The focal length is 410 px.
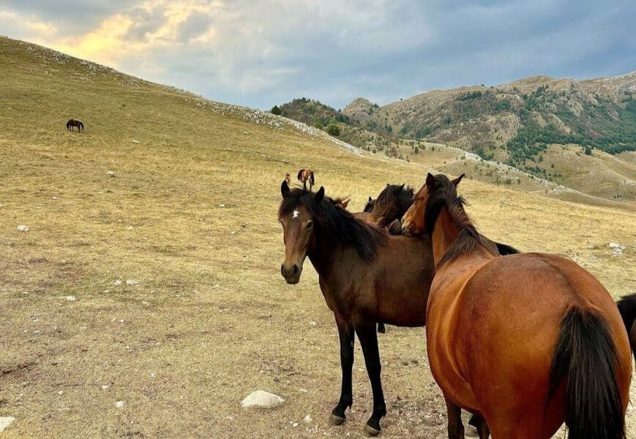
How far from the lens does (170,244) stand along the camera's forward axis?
10727mm

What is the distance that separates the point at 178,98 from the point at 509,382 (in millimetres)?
42291

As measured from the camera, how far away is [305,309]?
7.39m

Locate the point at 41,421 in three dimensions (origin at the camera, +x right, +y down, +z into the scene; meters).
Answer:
(-2.65, 1.94, 3.91)

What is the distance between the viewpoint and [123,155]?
21219mm

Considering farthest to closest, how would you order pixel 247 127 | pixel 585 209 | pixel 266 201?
1. pixel 247 127
2. pixel 585 209
3. pixel 266 201

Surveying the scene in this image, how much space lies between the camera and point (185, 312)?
22.3ft

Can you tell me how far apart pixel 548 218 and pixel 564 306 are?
1930 centimetres

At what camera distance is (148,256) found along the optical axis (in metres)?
9.46

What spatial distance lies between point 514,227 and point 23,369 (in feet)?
54.1

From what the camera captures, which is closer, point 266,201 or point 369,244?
point 369,244

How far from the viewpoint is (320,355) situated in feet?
18.6

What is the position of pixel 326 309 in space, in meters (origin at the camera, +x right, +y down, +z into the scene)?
(0.15, 1.66, 7.54)

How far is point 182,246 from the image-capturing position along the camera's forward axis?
10680 mm

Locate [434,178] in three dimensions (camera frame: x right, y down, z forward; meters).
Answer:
(1.15, -0.40, 4.04)

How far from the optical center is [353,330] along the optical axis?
4.34m

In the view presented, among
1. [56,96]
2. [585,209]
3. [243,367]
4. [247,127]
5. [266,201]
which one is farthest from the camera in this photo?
[247,127]

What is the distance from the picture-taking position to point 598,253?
41.4 feet

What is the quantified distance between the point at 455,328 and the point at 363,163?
2955 centimetres

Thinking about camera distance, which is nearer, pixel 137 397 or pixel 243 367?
pixel 137 397

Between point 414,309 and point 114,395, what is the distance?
3.37 meters

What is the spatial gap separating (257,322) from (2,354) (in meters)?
3.33

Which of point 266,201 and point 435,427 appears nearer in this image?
point 435,427
